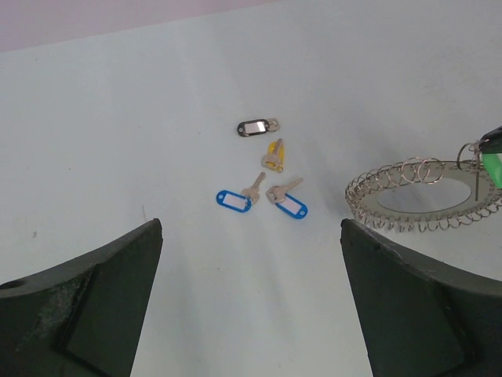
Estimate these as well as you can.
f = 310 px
1. Suppose this photo were printed on window glass so it reads correctly from indoors. Seen from indoors, is the small metal key seen at (249,192) to the right or left of the green tag seen at (489,161)?
1: left
2: right
1
2. Tap the green tag seen at (489,161) on its left side, camera view. Does the green tag seen at (489,161) end up farther or closer, relative to the small metal key seen at (249,192)?
1: farther
2: closer
1
3. Towing the green tag seen at (489,161) and the small metal key seen at (249,192) away from the lens together, is the small metal key seen at (249,192) the trailing one?
1: no
2: yes
1
